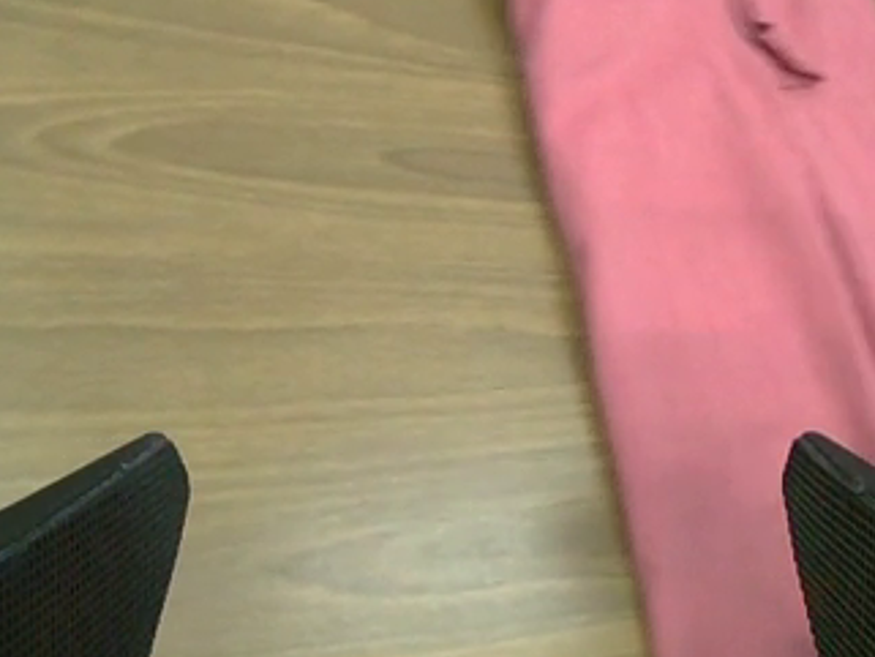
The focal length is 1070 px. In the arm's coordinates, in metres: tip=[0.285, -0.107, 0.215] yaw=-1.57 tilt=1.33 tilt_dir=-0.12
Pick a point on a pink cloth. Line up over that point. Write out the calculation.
Pink cloth: pixel (778, 268)
Going straight down, the gripper lands at: (206, 642)
Gap right in the picture ≈ 0.220 m
Gap up in the picture ≈ 0.167 m
Picture right, in the arm's axes = (cos(yaw), sin(yaw)) = (cos(-1.57), sin(-1.57)) = (0.001, -1.000)
Picture up, in the arm's axes = (-sin(yaw), cos(yaw)) = (1.000, 0.001)
Move = gap right · picture right + gap up · picture up = 0.220 · (0.001, -1.000) + 0.167 · (1.000, 0.001) = (0.167, -0.220) m
Target = tip + move = (0.285, -0.107) + (0.167, -0.220) = (0.452, -0.327) m
Length of the move = √(0.167² + (-0.220)²) = 0.276 m
Lined up already (within 0.02 m)? 0.276 ≥ 0.02, so no
